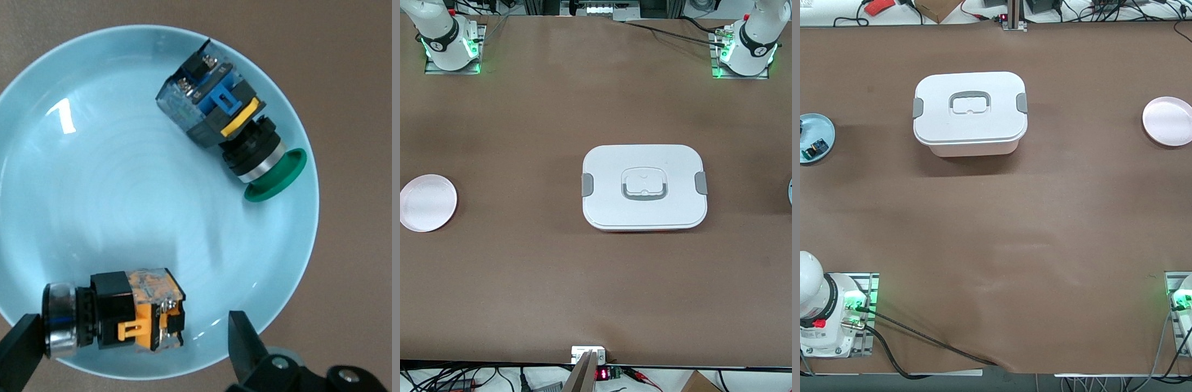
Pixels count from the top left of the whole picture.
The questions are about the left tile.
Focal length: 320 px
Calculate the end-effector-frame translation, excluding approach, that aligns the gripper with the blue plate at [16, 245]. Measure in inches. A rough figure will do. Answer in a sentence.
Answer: Relative to where the gripper currently aims, the blue plate at [16, 245] lies 3 in left and 1 in up.
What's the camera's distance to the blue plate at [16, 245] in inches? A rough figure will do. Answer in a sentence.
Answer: From the viewpoint of this photo, the blue plate at [16, 245] is 7 in away.
